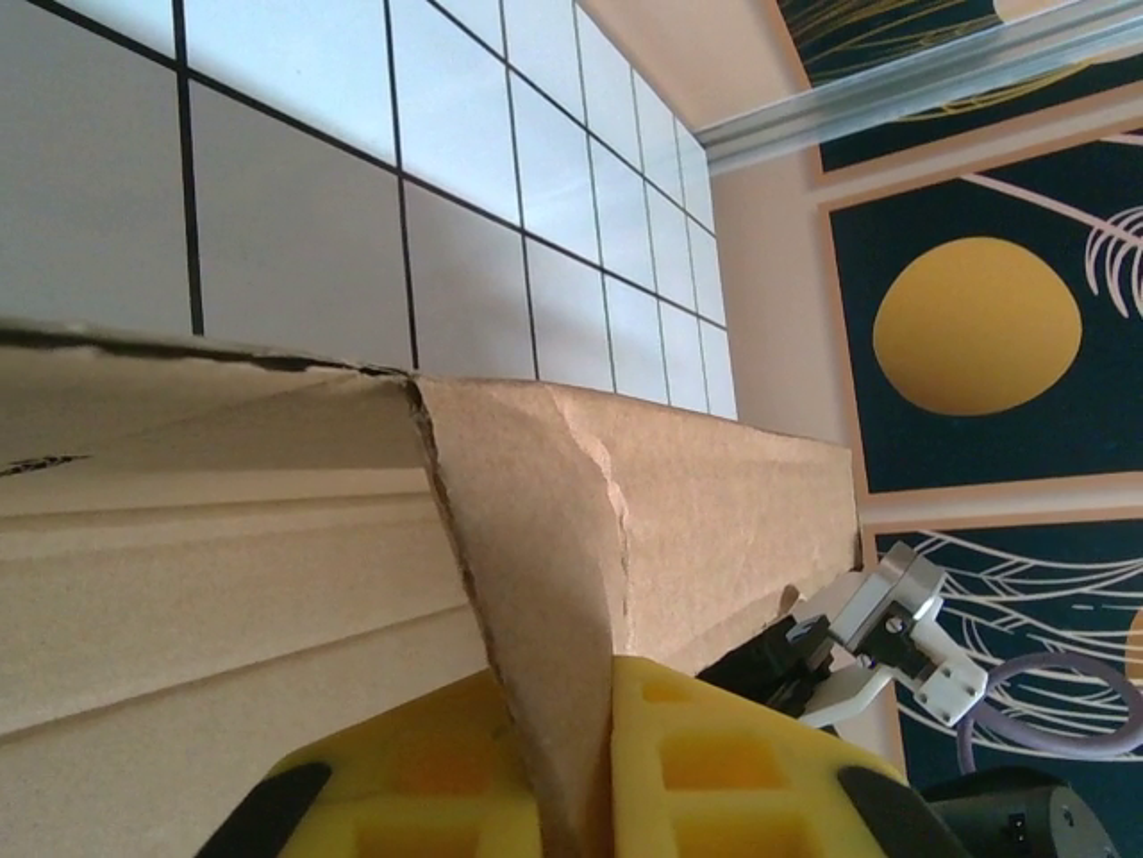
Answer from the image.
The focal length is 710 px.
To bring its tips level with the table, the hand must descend 15 centimeters.
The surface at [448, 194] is 0 centimeters above the table.
